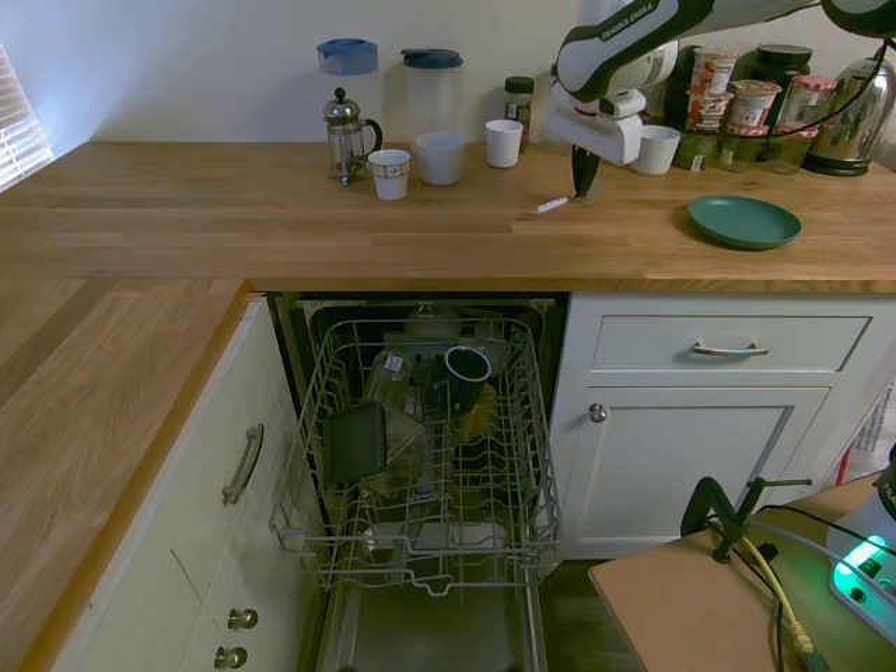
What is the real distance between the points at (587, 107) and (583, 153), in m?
0.106
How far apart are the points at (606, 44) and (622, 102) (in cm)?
17.3
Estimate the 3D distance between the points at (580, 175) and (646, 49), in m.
0.358
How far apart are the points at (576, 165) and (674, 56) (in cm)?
26.6
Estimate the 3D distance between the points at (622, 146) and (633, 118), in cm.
4.6
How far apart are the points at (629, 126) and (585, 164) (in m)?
0.125
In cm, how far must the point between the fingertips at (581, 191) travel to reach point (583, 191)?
1.5
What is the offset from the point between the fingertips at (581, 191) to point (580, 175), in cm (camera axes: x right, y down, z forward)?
-0.9, -2.2, -2.6
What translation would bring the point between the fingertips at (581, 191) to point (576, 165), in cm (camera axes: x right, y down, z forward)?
-1.8, -3.8, -3.1
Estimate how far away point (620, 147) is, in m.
0.902
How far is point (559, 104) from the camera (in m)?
0.991
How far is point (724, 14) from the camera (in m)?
0.608
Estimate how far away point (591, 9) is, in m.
0.818
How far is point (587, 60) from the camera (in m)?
0.744
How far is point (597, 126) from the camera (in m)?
0.936
